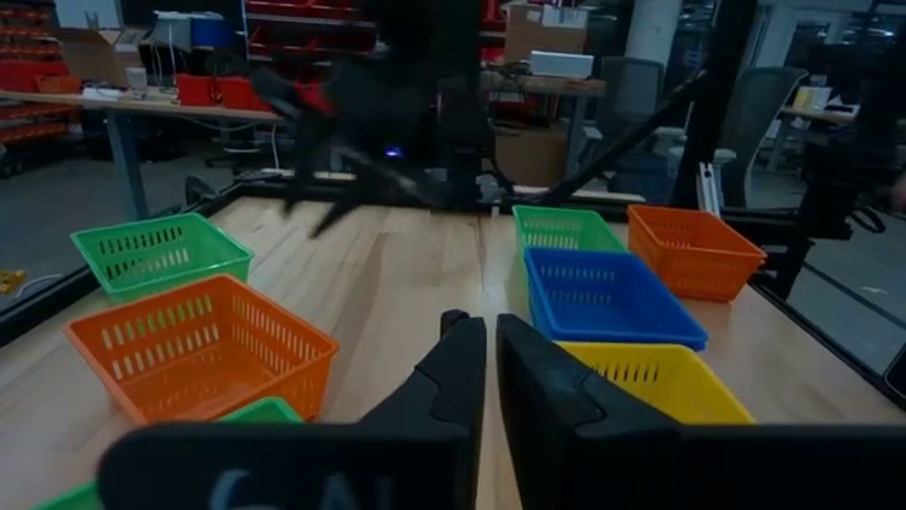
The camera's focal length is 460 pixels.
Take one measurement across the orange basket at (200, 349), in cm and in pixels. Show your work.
Physical size ≈ 15.8 cm
Edge pixels: (80, 352), (336, 345)
Size in pixels = √((336 - 80)² + (352 - 345)²) = 256 px
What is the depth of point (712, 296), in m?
0.53
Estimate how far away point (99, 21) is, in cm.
289.5
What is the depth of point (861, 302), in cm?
225.6
